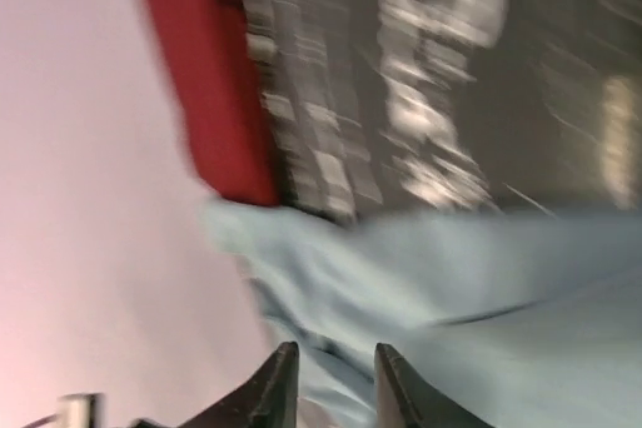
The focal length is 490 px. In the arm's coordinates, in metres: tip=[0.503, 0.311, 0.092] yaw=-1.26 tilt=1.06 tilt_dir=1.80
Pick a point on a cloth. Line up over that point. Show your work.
Cloth: at (577, 323)
Going straight down, the gripper lands at: (525, 261)
Offset right in the picture ≈ 0.027 m
Offset up in the picture ≈ -0.007 m
Picture right, in the arm's axes = (cos(yaw), sin(yaw)) = (cos(-1.26), sin(-1.26)) = (0.306, -0.952)
Picture up, in the arm's axes = (-sin(yaw), cos(yaw)) = (0.952, 0.306)
Move = offset right × picture right + offset up × picture up = 0.027 × (0.306, -0.952) + (-0.007) × (0.952, 0.306) = (0.002, -0.028) m
Goal = tip + move = (0.503, 0.311) + (0.002, -0.028) = (0.505, 0.283) m
Length of the move = √(0.002² + (-0.028)²) = 0.028 m
Lined up before moving (within 0.02 m)? 0.028 ≥ 0.02, so no
